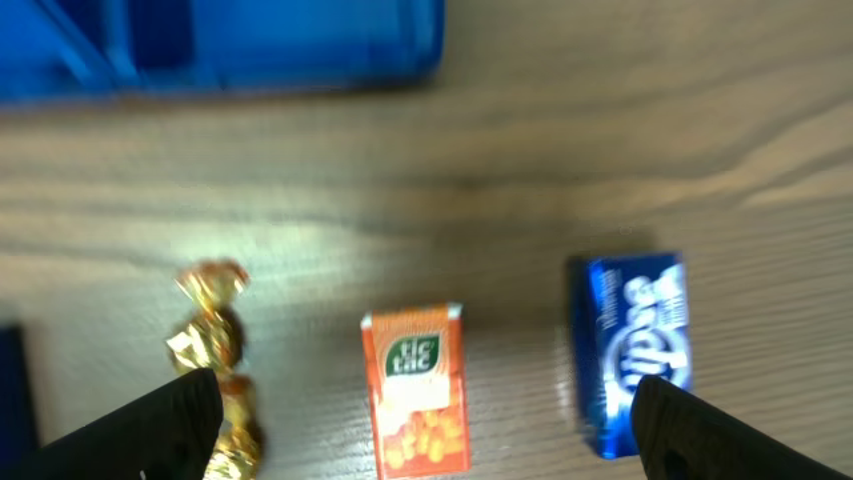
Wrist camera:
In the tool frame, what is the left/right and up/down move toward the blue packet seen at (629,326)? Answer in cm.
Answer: Right 7.4 centimeters / down 2.4 centimeters
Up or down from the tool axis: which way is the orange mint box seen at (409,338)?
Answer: Down
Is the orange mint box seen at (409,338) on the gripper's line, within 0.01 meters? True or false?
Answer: False
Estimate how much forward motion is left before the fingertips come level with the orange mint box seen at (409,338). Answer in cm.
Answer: About 5.6 centimeters
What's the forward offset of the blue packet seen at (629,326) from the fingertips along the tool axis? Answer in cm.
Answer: About 6.3 centimeters
